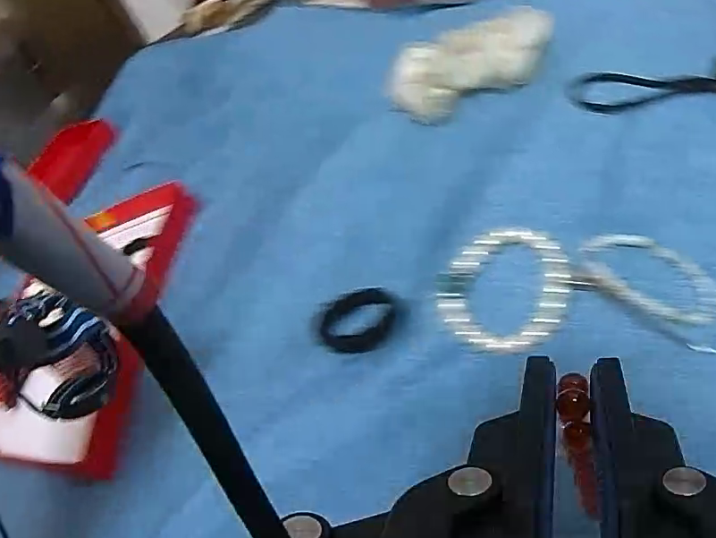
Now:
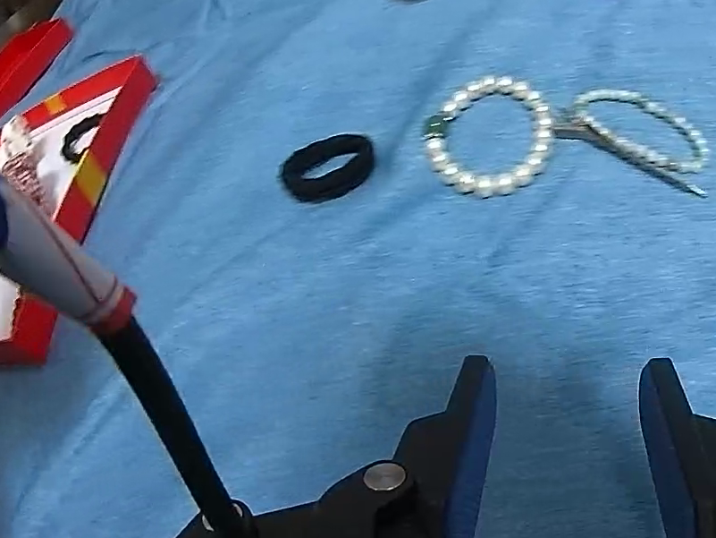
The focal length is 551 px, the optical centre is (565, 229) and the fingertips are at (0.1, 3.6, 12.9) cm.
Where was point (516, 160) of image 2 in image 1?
[530, 318]
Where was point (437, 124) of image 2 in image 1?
[457, 283]
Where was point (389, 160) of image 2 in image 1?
[410, 316]
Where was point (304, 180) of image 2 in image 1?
[332, 335]
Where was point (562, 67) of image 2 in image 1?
[575, 208]
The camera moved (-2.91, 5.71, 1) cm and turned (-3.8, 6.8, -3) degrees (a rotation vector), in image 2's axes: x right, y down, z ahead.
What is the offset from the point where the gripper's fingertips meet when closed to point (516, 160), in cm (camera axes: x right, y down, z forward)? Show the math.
Match in image 1: (530, 318)
Lens distortion: small
Corrected for the turn = (530, 318) rotated by (3.8, -6.8, 3) degrees = (460, 278)
Disparity in y = 278 − 160 = 118 px
Pixels from centre = 278 − 229 = 49 px
Depth = (focal length × move down − pixels from centre × move ahead) / disparity = (551 × 5.71 − 49 × 1) / 118 = (3146.21 − 49) / 118 = 3097.21 / 118 = 26.2 cm
Right of the camera = (x − centre x) × depth / focal length = (516 − 565) × 26.2 / 551 = -2.3 cm
Down from the camera = (y − centre y) × depth / focal length = (160 − 229) × 26.2 / 551 = -3.3 cm
From the fingertips = (right, down, depth) − fingertips = (-2.3, -3.3, 26.2) − (0.1, 3.6, 12.9) = (-2.4, -6.9, 13.3) cm
Between the fingers? no
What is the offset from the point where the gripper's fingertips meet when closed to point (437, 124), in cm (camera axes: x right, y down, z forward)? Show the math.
Match in image 1: (457, 283)
Lens distortion: small
Corrected for the turn = (457, 283) rotated by (3.8, -6.8, 3) degrees = (386, 240)
Disparity in y = 240 − 124 = 116 px
Pixels from centre = 240 − 229 = 11 px
Depth = (focal length × move down − pixels from centre × move ahead) / disparity = (551 × 5.71 − 11 × 1) / 116 = (3146.21 − 11) / 116 = 3135.21 / 116 = 27.0 cm
Right of the camera ≈ -6.5 cm
Down from the camera ≈ -5.3 cm
From the fingertips = (right, down, depth) − fingertips = (-6.5, -5.3, 27.0) − (0.1, 3.6, 12.9) = (-6.6, -8.9, 14.1) cm
Between the fingers? no
